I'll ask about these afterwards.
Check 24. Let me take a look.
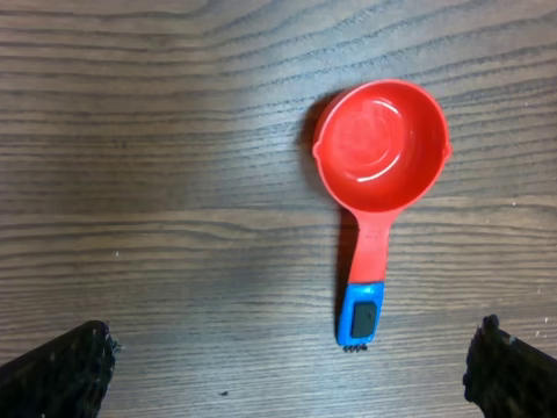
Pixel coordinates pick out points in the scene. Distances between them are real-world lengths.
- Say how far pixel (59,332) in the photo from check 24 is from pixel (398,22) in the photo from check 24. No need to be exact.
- 25 centimetres
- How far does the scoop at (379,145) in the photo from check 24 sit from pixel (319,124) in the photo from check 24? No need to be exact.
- 4 centimetres
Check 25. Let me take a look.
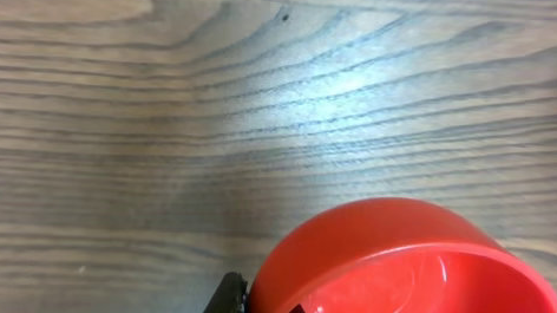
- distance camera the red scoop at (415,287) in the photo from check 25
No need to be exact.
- 10 centimetres
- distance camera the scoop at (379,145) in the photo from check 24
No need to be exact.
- 20 centimetres
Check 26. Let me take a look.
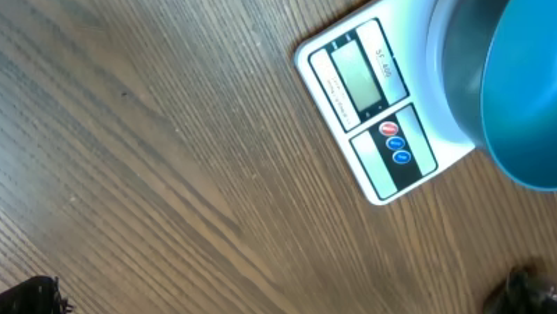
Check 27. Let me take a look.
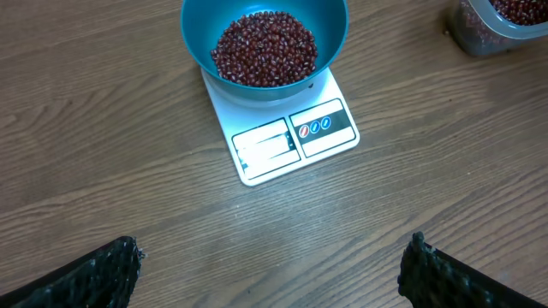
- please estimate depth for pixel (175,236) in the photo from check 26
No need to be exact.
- 34 centimetres
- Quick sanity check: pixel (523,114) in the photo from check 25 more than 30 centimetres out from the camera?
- nope
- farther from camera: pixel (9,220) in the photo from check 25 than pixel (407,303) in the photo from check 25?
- yep
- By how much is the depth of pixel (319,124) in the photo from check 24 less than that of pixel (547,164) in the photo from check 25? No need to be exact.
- 4 centimetres
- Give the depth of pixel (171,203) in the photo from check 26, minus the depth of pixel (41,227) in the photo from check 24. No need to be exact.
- 13 centimetres
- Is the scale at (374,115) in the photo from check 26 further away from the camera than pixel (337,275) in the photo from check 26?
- nope
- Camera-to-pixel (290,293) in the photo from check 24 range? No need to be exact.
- 22 centimetres
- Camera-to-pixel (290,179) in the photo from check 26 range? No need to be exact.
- 35 centimetres
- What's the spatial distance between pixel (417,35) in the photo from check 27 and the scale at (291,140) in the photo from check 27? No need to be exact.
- 25 centimetres
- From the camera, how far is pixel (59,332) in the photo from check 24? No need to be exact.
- 21 centimetres
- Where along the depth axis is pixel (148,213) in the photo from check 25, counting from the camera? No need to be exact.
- 20 centimetres
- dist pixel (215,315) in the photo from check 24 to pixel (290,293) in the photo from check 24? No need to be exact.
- 5 centimetres
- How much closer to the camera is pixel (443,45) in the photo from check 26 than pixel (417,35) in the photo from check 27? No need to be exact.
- 9 centimetres
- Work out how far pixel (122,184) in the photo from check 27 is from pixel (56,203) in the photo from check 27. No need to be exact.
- 8 centimetres
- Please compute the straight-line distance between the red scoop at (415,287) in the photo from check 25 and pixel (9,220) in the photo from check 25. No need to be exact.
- 20 centimetres
